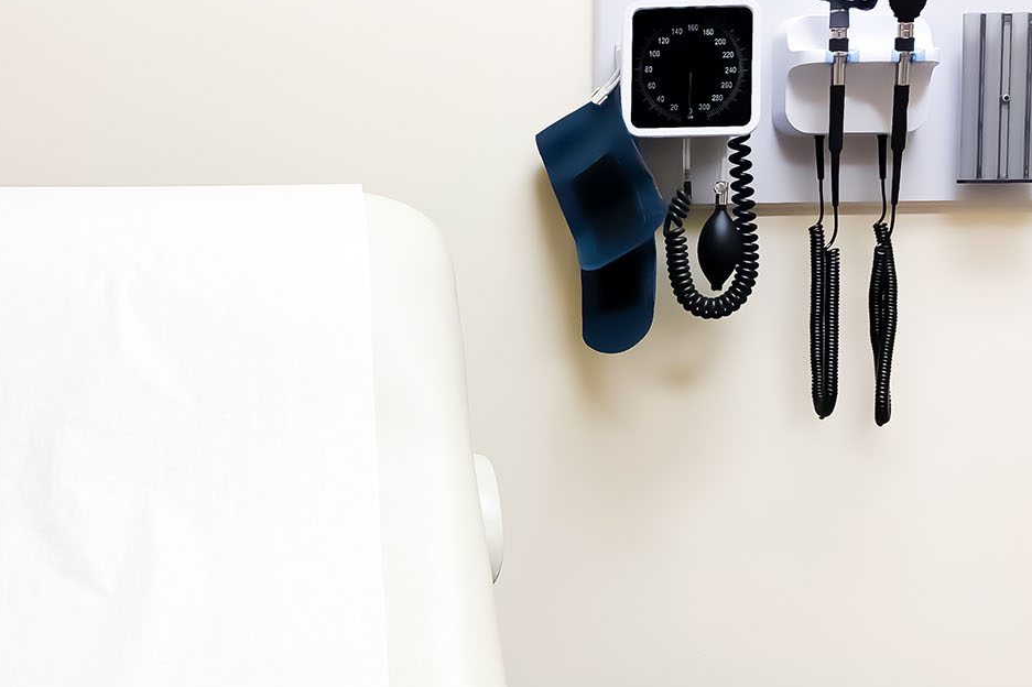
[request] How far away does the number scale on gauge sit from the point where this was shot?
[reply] Measured from the camera, the number scale on gauge is 1.66 m away.
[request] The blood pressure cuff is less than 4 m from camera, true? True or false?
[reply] true
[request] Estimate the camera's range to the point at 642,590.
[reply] Judging by eye, the point at 642,590 is 1.82 m from the camera.
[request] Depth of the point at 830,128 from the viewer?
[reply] The range from the camera to the point at 830,128 is 1.68 m.
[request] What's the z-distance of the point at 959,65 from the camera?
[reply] In camera coordinates, the point at 959,65 has a depth of 1.73 m.
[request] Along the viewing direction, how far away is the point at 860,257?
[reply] The depth of the point at 860,257 is 1.78 m.
